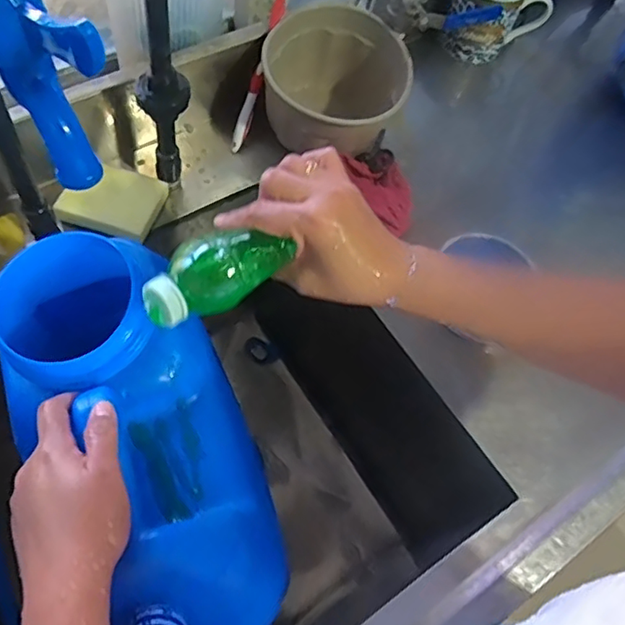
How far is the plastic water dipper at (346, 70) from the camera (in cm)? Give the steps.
Edges: (260, 65), (413, 65)
Physical size ≈ 18.2 cm
Size in pixels = 413 - 260 = 153 px
Focal length ≈ 560 px
Distance from the camera = focal length × physical size / size in pixels = 560 × 18.2 / 153 = 66.6 cm
